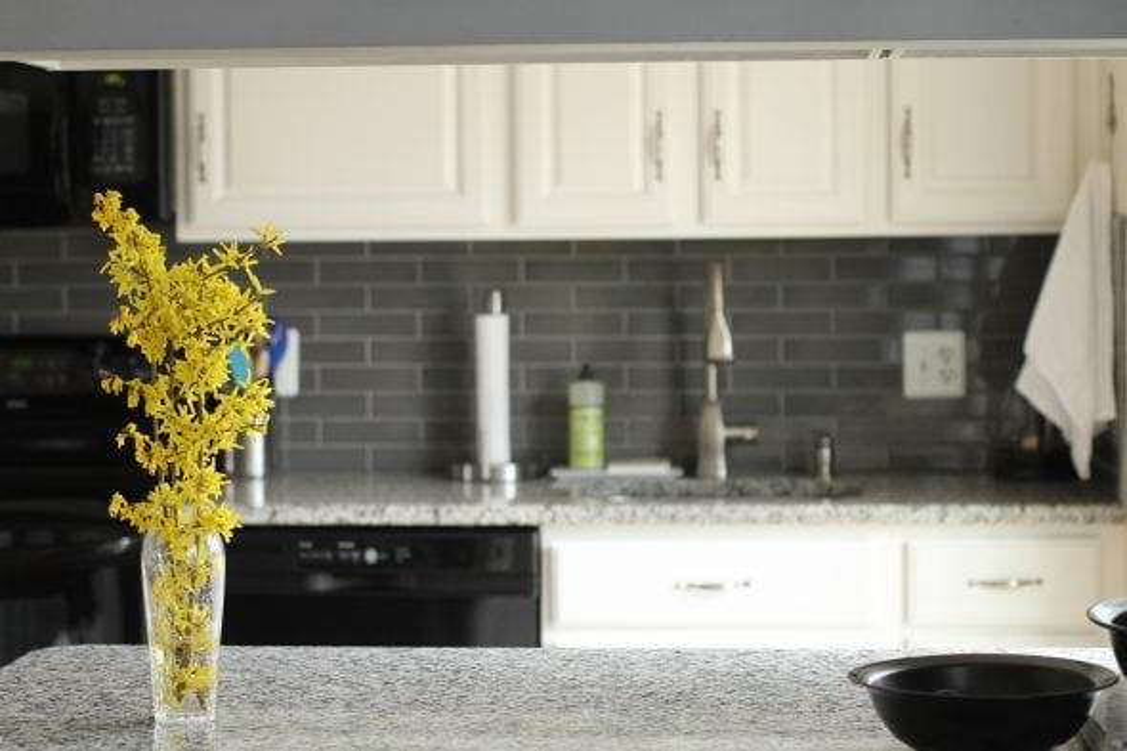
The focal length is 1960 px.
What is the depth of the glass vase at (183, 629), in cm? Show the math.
Edges: (206, 535), (206, 721)
Physical span: about 19.1 cm
Apparent span = 721 - 535 = 186 px
Distance = focal length * physical span / apparent span = 1960 * 19.1 / 186 = 201.3 cm
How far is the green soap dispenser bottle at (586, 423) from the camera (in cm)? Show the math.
Edges: (586, 363), (586, 470)
Physical span: about 23.8 cm
Apparent span = 470 - 363 = 107 px
Distance = focal length * physical span / apparent span = 1960 * 23.8 / 107 = 436.0 cm
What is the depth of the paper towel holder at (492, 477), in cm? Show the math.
Edges: (450, 472), (523, 473)
Physical span: about 15.7 cm
Apparent span = sqrt((523 - 450)^2 + (473 - 472)^2) = 73 px
Distance = focal length * physical span / apparent span = 1960 * 15.7 / 73 = 421.5 cm
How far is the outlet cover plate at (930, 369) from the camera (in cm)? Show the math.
Edges: (934, 330), (934, 399)
Physical span: about 15.6 cm
Apparent span = 399 - 330 = 69 px
Distance = focal length * physical span / apparent span = 1960 * 15.6 / 69 = 443.1 cm
